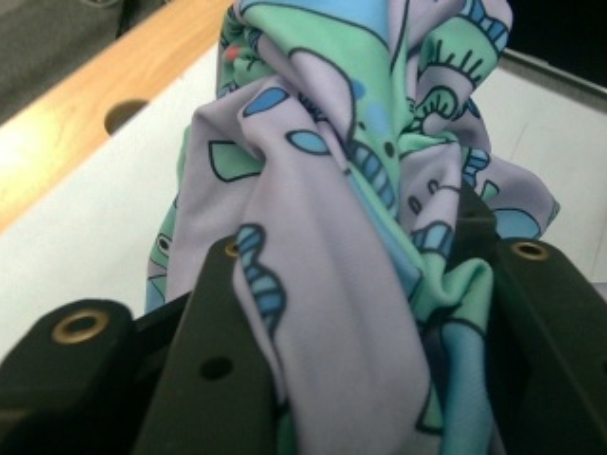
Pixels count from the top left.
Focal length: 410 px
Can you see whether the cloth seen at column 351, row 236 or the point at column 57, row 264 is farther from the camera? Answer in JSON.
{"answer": "point at column 57, row 264"}

